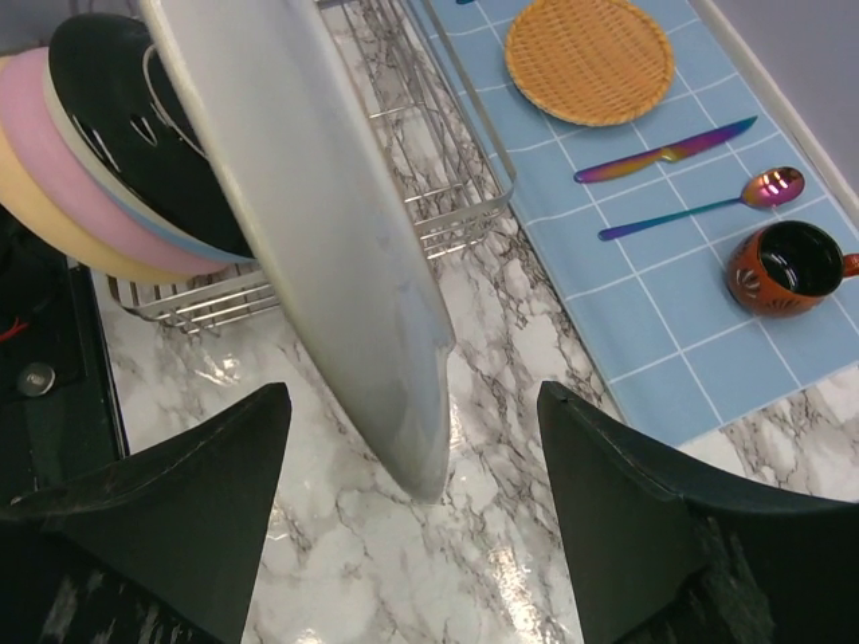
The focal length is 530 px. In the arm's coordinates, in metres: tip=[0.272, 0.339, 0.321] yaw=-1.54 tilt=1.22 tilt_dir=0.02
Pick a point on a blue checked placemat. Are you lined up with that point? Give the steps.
Blue checked placemat: pixel (687, 362)
Where the gripper would land if lowered straight down: (411, 394)
Offset right in the picture ≈ 0.246 m
Offset up in the picture ≈ 0.095 m
Picture right, in the arm's axes = (cos(yaw), sin(yaw)) = (cos(-1.54), sin(-1.54)) = (0.031, -1.000)
Picture up, in the arm's axes = (-sin(yaw), cos(yaw)) = (1.000, 0.031)
Move = offset right × picture right + offset up × picture up = 0.246 × (0.031, -1.000) + 0.095 × (1.000, 0.031) = (0.103, -0.243) m
Target = tip + move = (0.272, 0.339) + (0.103, -0.243) = (0.375, 0.096) m
Distance to move = √(0.103² + (-0.243)²) = 0.264 m
Lined up (within 0.02 m)? 0.264 ≥ 0.02, so no
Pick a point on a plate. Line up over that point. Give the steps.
Plate: pixel (99, 54)
Where the gripper would land if lowered straight down: (411, 394)
Offset right in the picture ≈ -0.209 m
Offset up in the picture ≈ 0.257 m
Picture right, in the arm's axes = (cos(yaw), sin(yaw)) = (cos(-1.54), sin(-1.54)) = (0.031, -1.000)
Picture up, in the arm's axes = (-sin(yaw), cos(yaw)) = (1.000, 0.031)
Move = offset right × picture right + offset up × picture up = -0.209 × (0.031, -1.000) + 0.257 × (1.000, 0.031) = (0.251, 0.217) m
Target = tip + move = (0.272, 0.339) + (0.251, 0.217) = (0.523, 0.556) m
Distance to move = √(0.251² + 0.217²) = 0.332 m
Lined up already (within 0.02 m)? 0.332 ≥ 0.02, so no
